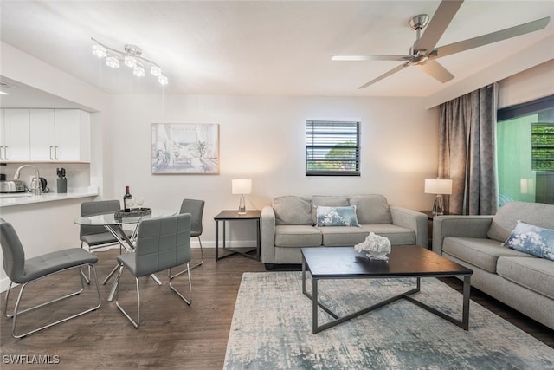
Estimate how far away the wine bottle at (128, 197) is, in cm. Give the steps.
Opposite edges: (127, 185), (128, 212)
True size: about 27.0 cm
Apparent size = sqrt((128 - 127)^2 + (212 - 185)^2) = 27 px
Focal length: about 240 px
Distance = focal length * true size / apparent size = 240 * 27.0 / 27 = 240.0 cm
